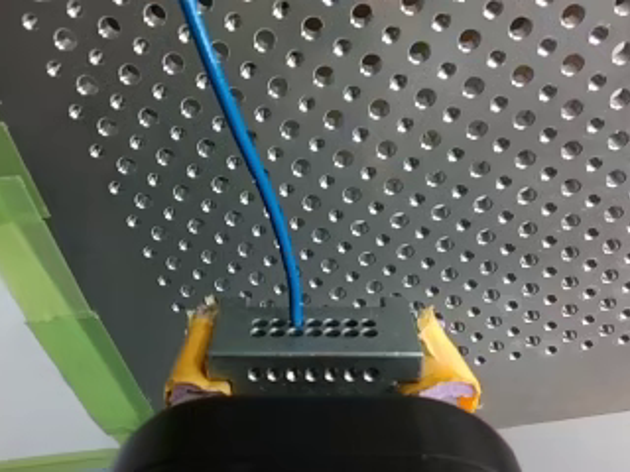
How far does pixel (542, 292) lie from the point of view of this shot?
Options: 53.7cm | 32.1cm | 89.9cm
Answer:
32.1cm
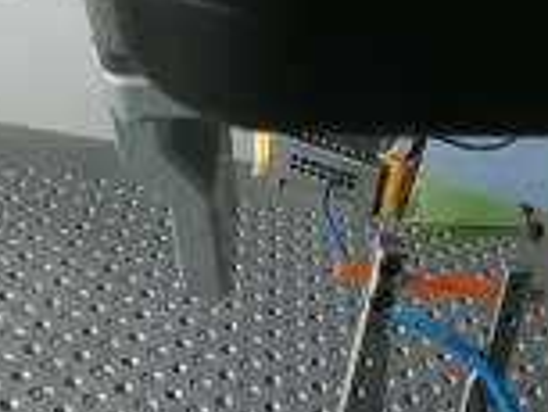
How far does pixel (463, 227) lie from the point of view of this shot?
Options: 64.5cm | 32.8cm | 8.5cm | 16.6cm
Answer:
64.5cm
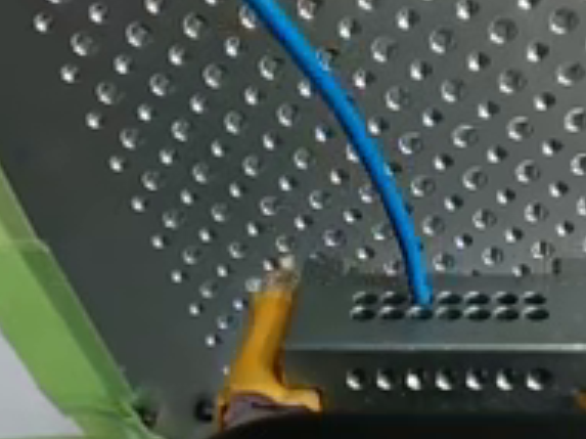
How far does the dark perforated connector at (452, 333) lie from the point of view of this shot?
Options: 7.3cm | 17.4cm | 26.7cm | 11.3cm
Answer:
11.3cm
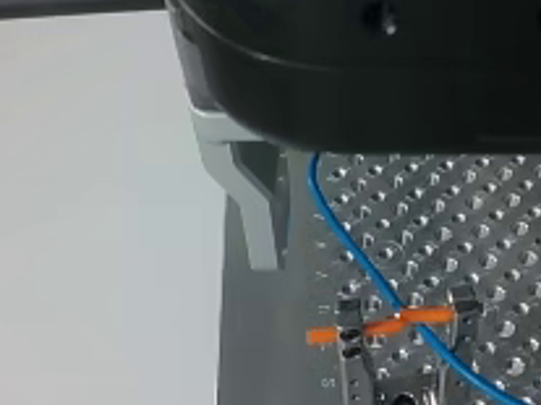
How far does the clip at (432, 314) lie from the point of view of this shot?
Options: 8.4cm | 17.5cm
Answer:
17.5cm
